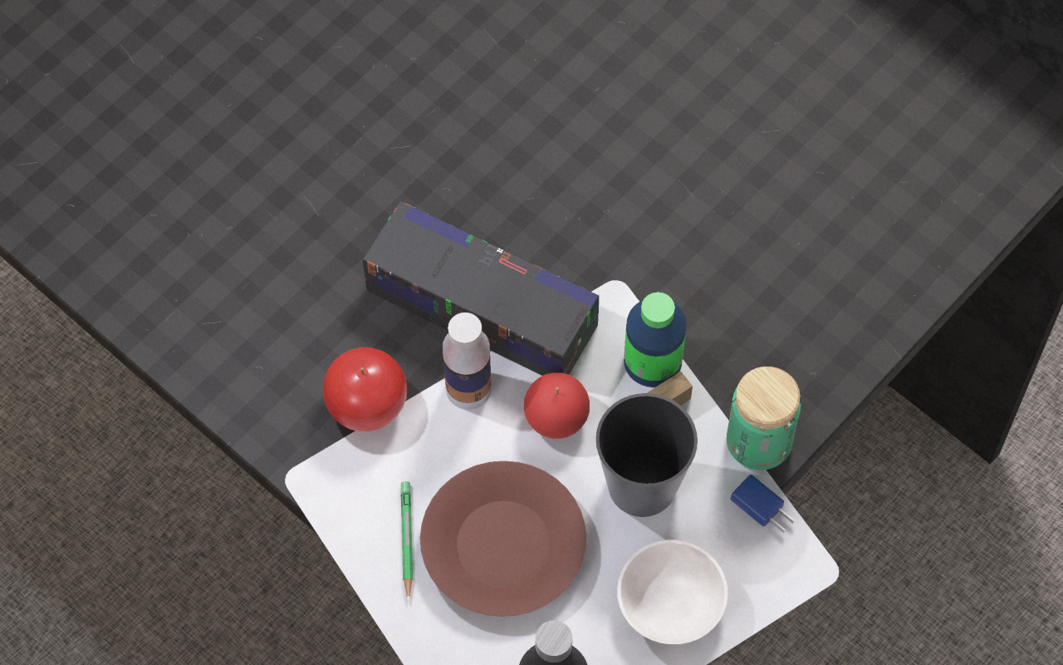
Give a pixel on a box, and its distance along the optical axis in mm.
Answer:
(482,287), 2338 mm

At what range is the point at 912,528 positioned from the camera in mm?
3212

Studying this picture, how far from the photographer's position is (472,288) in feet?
7.67

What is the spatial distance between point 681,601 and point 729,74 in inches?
22.16

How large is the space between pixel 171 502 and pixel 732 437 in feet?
3.75

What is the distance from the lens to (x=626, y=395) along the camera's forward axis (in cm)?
236.1

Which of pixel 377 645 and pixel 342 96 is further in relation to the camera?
pixel 377 645

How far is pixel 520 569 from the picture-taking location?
2.28m

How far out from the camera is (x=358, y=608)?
3.17 meters

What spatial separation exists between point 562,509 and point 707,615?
0.538 ft

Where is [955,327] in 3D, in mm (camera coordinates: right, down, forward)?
(515, -6, 3049)

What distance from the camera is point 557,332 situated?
7.603 feet

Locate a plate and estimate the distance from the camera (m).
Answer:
(502, 539), 2.294 m

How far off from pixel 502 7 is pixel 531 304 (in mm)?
378

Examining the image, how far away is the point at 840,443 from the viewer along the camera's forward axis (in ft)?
10.71

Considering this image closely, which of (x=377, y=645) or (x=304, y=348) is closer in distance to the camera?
(x=304, y=348)

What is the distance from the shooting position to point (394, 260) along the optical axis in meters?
2.35

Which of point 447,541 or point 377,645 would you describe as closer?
point 447,541

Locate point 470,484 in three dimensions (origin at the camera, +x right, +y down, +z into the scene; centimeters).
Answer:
(-5.6, 13.9, 230.6)
